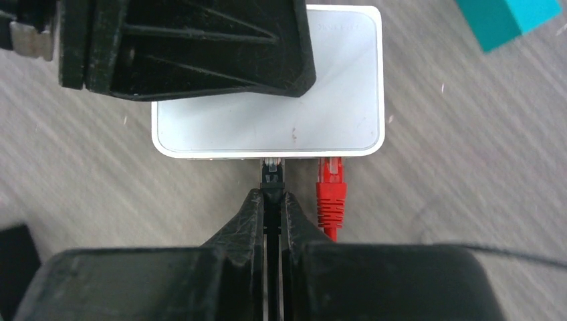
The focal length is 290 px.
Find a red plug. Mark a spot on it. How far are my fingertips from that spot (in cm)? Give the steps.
Where the fingertips would meet: pixel (274, 199), depth ≈ 14.9 cm
Red plug: pixel (331, 186), depth ≈ 13.2 cm
Ahead = object depth - fingertip depth = 13.2 - 14.9 = -1.7 cm
Right of the fingertips ≈ 2.7 cm
Down from the fingertips ≈ -0.8 cm
Straight-line distance = √(ahead² + right² + down²) = √((-1.7)² + 2.7² + (-0.8)²) = 3.3 cm
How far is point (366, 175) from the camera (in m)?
0.157
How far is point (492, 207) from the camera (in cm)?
16.3
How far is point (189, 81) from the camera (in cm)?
9.3
